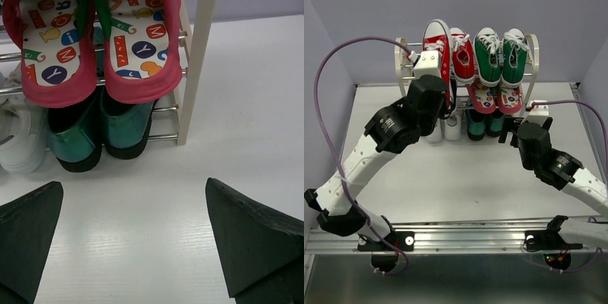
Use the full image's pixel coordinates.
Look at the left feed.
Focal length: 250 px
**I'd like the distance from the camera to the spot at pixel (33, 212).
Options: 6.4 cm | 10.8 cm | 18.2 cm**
10.8 cm

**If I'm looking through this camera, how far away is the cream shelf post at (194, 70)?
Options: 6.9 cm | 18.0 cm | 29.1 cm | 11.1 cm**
29.1 cm

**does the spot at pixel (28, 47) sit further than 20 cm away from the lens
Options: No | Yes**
Yes

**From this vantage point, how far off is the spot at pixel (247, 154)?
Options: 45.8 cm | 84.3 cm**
45.8 cm

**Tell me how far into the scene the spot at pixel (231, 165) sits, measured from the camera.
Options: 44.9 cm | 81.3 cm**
44.9 cm

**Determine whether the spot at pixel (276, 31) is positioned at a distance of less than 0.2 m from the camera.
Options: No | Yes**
No

